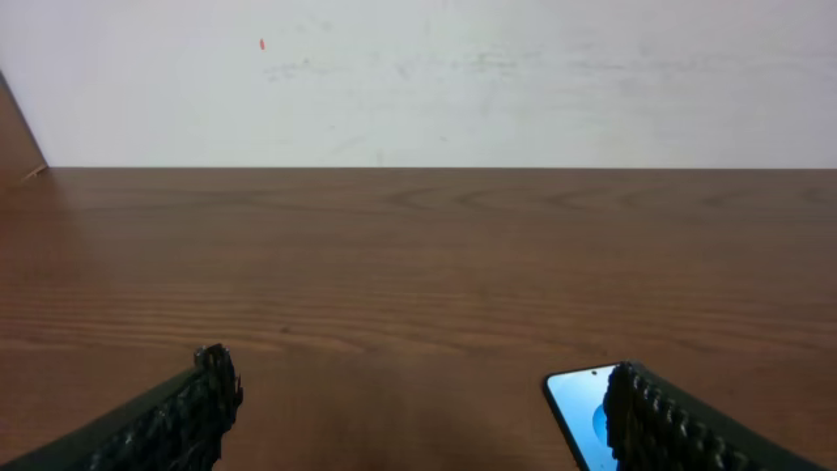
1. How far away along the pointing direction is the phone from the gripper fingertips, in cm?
approximately 13.9 centimeters
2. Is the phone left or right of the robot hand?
right
